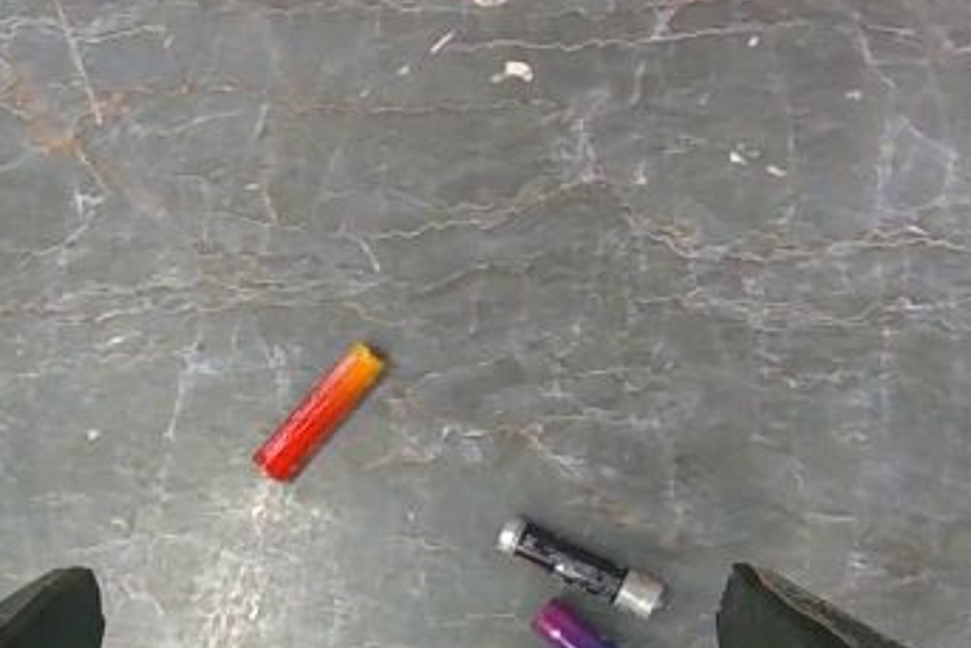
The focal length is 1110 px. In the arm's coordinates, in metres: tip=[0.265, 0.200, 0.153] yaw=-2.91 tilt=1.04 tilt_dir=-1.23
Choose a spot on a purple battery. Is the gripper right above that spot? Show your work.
Purple battery: pixel (578, 640)
Where the gripper would land: (501, 608)
Gap right in the picture: about 0.020 m
Gap up in the picture: about -0.009 m
Picture right, in the arm's axes = (cos(yaw), sin(yaw)) = (cos(-2.91), sin(-2.91)) = (-0.973, -0.230)
Picture up, in the arm's axes = (-sin(yaw), cos(yaw)) = (0.230, -0.973)
Move = gap right * picture right + gap up * picture up = 0.020 * (-0.973, -0.230) + (-0.009) * (0.230, -0.973) = (-0.022, 0.004) m
New position = tip + move = (0.265, 0.200) + (-0.022, 0.004) = (0.243, 0.204) m
Length of the move = sqrt((-0.022)^2 + 0.004^2) = 0.022 m
Lined up (within 0.02 m)? 0.022 >= 0.02, so no
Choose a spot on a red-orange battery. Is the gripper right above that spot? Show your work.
Red-orange battery: pixel (352, 377)
Where the gripper would land: (501, 608)
Gap right in the picture: about -0.038 m
Gap up in the picture: about 0.060 m
Picture right, in the arm's axes = (cos(yaw), sin(yaw)) = (cos(-2.91), sin(-2.91)) = (-0.973, -0.230)
Picture up, in the arm's axes = (-sin(yaw), cos(yaw)) = (0.230, -0.973)
Move = gap right * picture right + gap up * picture up = -0.038 * (-0.973, -0.230) + 0.060 * (0.230, -0.973) = (0.051, -0.050) m
New position = tip + move = (0.265, 0.200) + (0.051, -0.050) = (0.316, 0.150) m
Length of the move = sqrt(0.051^2 + (-0.050)^2) = 0.071 m
Lined up (within 0.02 m)? 0.071 >= 0.02, so no
